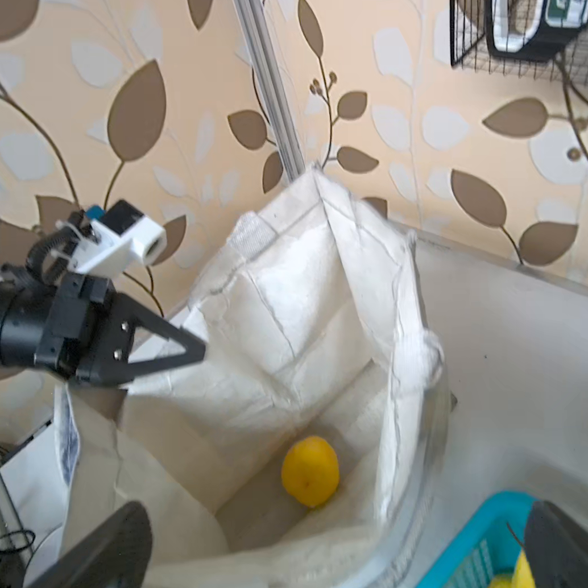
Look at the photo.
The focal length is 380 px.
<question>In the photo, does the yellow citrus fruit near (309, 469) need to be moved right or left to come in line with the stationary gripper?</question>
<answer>right</answer>
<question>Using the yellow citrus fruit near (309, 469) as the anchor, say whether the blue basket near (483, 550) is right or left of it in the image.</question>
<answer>right</answer>
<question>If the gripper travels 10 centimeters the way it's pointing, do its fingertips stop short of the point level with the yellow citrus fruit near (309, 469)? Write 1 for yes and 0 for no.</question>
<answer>1</answer>
